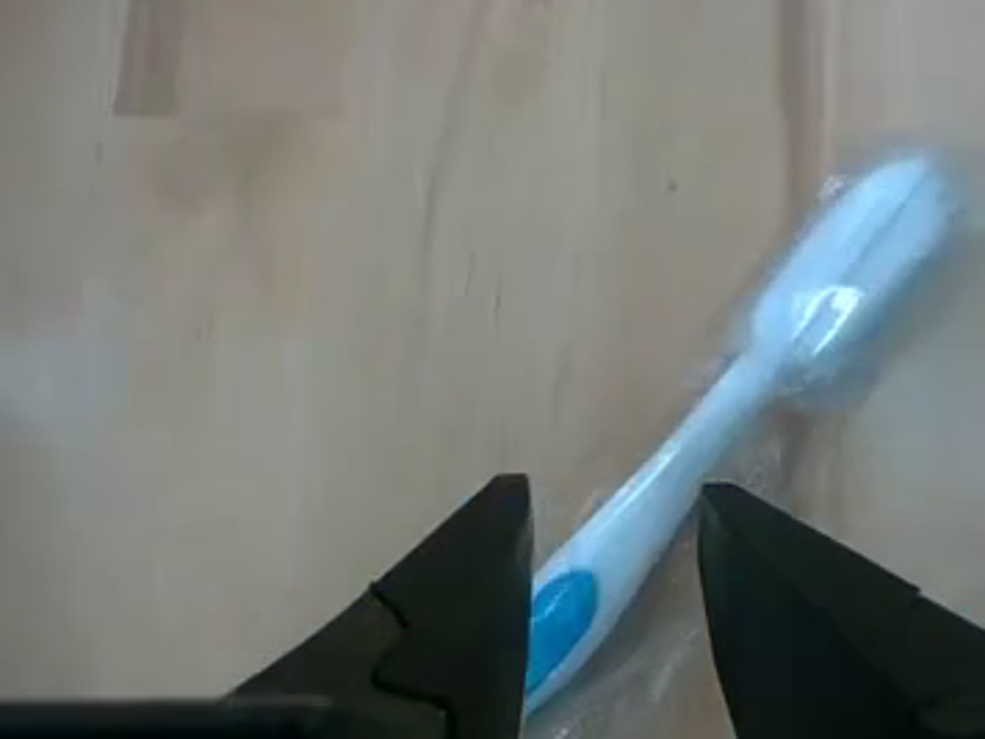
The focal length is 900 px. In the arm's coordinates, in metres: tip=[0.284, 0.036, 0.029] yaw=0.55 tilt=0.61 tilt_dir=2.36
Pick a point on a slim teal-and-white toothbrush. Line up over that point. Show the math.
Slim teal-and-white toothbrush: at (867, 244)
Spot straight below the gripper: (628, 525)
Gap right in the image ≈ 0.037 m
Gap up in the image ≈ 0.041 m
Image right, in the arm's axes = (cos(yaw), sin(yaw)) = (cos(0.55), sin(0.55)) = (0.853, 0.523)
Image up, in the arm's axes = (-sin(yaw), cos(yaw)) = (-0.523, 0.853)
Move = gap right · image right + gap up · image up = 0.037 · (0.853, 0.523) + 0.041 · (-0.523, 0.853) = (0.010, 0.054) m
New position = tip + move = (0.284, 0.036) + (0.010, 0.054) = (0.294, 0.090) m
Length of the move = √(0.010² + 0.054²) = 0.055 m
Lined up before moving (within 0.02 m)? 0.055 ≥ 0.02, so no
